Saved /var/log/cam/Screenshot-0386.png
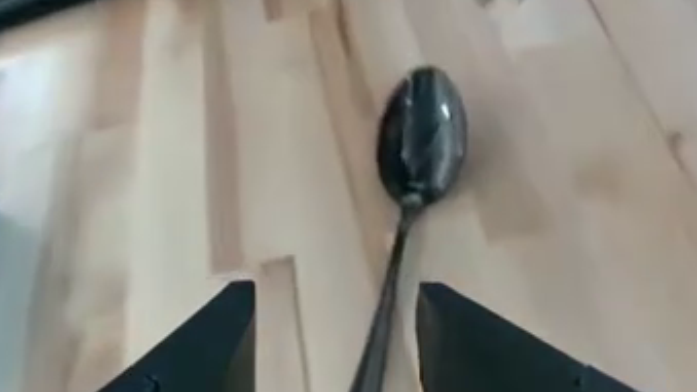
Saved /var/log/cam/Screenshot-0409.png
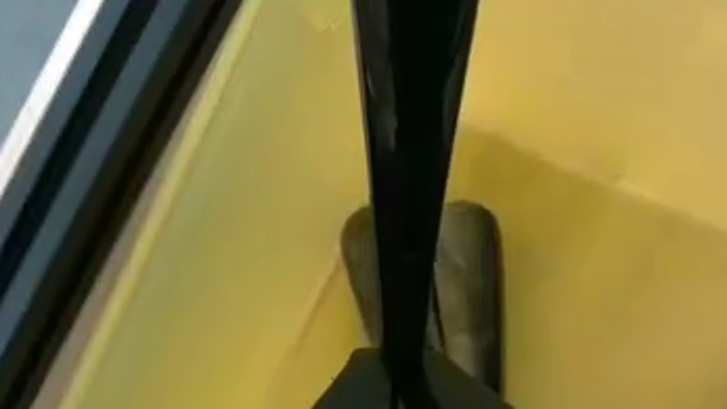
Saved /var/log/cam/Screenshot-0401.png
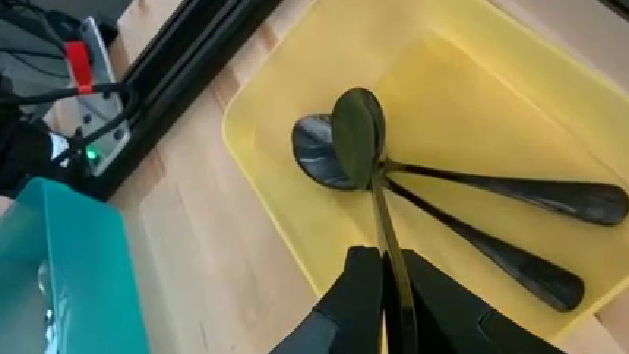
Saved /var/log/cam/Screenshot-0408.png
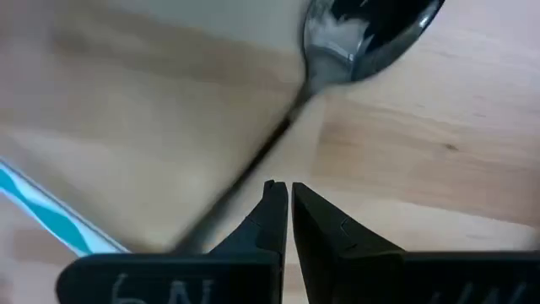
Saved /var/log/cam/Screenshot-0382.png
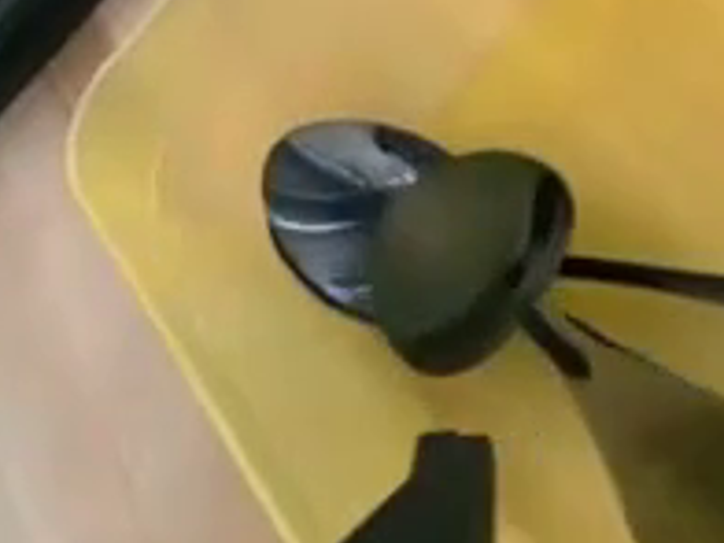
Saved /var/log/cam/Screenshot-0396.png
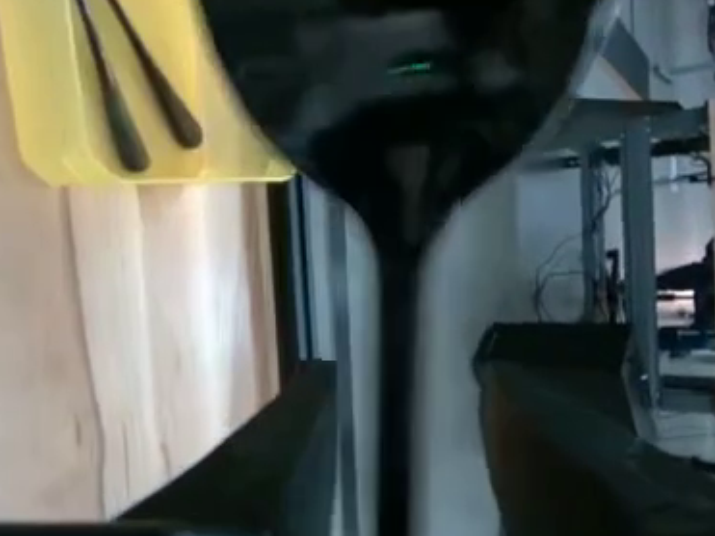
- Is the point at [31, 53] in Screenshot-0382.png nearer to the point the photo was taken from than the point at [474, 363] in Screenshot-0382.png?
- No
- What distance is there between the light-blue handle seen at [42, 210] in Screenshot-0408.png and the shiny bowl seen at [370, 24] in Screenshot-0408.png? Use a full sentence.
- The estimated distance from the shiny bowl seen at [370, 24] in Screenshot-0408.png to the light-blue handle seen at [42, 210] in Screenshot-0408.png is 14.9 centimeters.
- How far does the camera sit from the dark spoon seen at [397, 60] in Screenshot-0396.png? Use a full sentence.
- The distance between the lens and the dark spoon seen at [397, 60] in Screenshot-0396.png is 10.7 centimeters.
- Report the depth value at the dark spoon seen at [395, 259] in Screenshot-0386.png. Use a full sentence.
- Relative to the camera, the dark spoon seen at [395, 259] in Screenshot-0386.png sits at a depth of 30.3 centimeters.
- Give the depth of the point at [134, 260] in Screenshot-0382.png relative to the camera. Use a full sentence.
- The camera depth at the point at [134, 260] in Screenshot-0382.png is 22.3 centimeters.
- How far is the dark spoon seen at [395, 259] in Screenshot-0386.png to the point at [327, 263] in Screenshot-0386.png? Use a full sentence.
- As the crow flies, the dark spoon seen at [395, 259] in Screenshot-0386.png to the point at [327, 263] in Screenshot-0386.png is 3.2 centimeters.
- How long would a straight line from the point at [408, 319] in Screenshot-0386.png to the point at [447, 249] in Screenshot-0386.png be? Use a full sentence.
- The estimated distance from the point at [447, 249] in Screenshot-0386.png to the point at [408, 319] in Screenshot-0386.png is 3.7 centimeters.
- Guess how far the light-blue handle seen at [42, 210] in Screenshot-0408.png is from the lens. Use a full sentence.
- The light-blue handle seen at [42, 210] in Screenshot-0408.png is at a depth of 11.0 centimeters.
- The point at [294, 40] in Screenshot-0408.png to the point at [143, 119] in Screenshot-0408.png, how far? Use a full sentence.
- distance from the point at [294, 40] in Screenshot-0408.png to the point at [143, 119] in Screenshot-0408.png is roughly 7.4 centimeters
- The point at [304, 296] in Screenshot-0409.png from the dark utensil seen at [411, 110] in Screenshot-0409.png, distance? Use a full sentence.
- As the crow flies, the point at [304, 296] in Screenshot-0409.png to the dark utensil seen at [411, 110] in Screenshot-0409.png is 8.6 centimeters.
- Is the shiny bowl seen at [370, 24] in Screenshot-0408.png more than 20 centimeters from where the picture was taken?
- No
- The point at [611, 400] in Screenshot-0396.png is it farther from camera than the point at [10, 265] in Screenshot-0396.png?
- Yes
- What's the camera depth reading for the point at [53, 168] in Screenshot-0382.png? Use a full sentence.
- Seen from the camera, the point at [53, 168] in Screenshot-0382.png lies at a depth of 35.2 centimeters.
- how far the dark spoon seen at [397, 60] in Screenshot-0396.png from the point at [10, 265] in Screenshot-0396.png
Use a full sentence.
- The vector from the dark spoon seen at [397, 60] in Screenshot-0396.png to the point at [10, 265] in Screenshot-0396.png has a length of 24.0 centimeters.
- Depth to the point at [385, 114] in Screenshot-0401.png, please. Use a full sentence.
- The estimated depth of the point at [385, 114] in Screenshot-0401.png from the camera is 27.3 centimeters.
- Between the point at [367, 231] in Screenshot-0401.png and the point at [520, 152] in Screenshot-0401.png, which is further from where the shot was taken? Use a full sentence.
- Between the point at [520, 152] in Screenshot-0401.png and the point at [367, 231] in Screenshot-0401.png, the object deeper in the scene is the point at [367, 231] in Screenshot-0401.png.
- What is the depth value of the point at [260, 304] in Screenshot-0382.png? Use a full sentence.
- The camera sees the point at [260, 304] in Screenshot-0382.png at a depth of 23.9 centimeters.
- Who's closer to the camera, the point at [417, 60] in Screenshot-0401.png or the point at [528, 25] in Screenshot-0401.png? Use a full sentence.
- Comparing the point at [417, 60] in Screenshot-0401.png with the point at [528, 25] in Screenshot-0401.png, the nearer to the camera is the point at [528, 25] in Screenshot-0401.png.
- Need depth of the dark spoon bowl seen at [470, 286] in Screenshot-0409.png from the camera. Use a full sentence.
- The camera is separated from the dark spoon bowl seen at [470, 286] in Screenshot-0409.png by 13.7 centimeters.
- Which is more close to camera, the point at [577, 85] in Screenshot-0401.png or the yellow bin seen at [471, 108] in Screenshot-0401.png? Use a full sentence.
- From the camera's viewpoint, the closer of the point at [577, 85] in Screenshot-0401.png and the yellow bin seen at [471, 108] in Screenshot-0401.png is the point at [577, 85] in Screenshot-0401.png.
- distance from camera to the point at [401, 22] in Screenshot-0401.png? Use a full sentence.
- The depth of the point at [401, 22] in Screenshot-0401.png is 26.5 centimeters.
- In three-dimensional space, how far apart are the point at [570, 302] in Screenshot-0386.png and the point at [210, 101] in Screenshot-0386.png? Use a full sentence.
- The straight-line distance between the point at [570, 302] in Screenshot-0386.png and the point at [210, 101] in Screenshot-0386.png is 23.4 centimeters.
